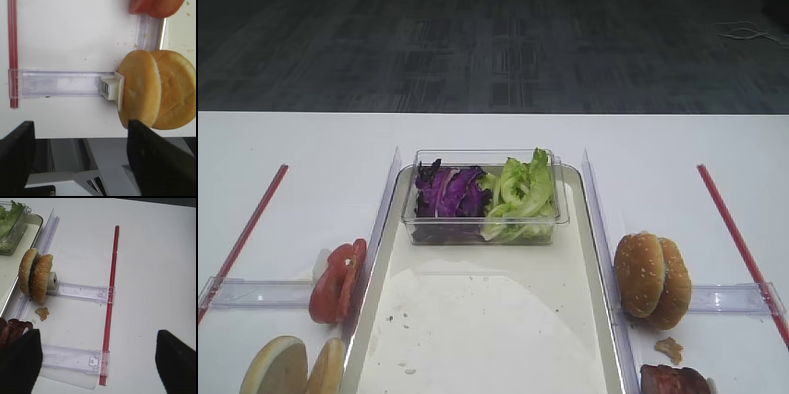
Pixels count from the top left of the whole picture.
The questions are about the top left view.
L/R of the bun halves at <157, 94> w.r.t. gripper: right
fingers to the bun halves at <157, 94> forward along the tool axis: 67 millimetres
